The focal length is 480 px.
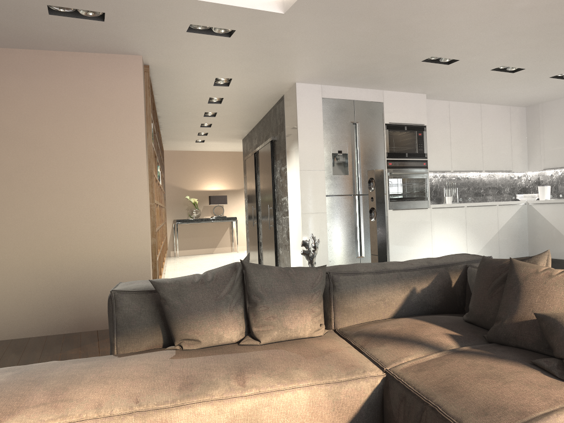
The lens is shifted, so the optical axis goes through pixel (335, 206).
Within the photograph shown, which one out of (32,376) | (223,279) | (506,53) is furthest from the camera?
(506,53)

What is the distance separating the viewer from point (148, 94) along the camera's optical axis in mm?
4774

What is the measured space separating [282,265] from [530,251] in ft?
12.3

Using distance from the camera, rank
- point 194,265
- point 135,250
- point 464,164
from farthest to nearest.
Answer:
point 194,265 > point 464,164 > point 135,250

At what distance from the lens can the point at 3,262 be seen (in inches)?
163

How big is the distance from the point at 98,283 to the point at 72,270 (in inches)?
9.7

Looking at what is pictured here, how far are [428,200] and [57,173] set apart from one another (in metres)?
4.36

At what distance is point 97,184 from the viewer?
4374 millimetres

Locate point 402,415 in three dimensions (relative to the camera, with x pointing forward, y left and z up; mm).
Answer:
(1705, -237, -733)

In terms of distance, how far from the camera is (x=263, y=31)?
158 inches

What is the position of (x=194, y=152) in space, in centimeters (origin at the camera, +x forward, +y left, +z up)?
(1168, 339, 131)

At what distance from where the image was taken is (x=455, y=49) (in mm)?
4675

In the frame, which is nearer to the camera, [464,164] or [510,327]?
[510,327]

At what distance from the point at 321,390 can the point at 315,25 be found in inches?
119

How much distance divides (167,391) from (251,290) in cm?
62

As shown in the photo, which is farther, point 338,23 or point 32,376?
point 338,23

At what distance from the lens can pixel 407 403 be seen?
168 centimetres

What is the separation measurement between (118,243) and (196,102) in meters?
2.74

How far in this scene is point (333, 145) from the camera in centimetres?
590

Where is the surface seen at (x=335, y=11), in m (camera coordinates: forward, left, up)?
(3.65, 0.00, 1.47)

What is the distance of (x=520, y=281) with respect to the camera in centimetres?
205

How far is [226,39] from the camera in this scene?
13.7 feet

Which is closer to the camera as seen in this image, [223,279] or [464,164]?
[223,279]
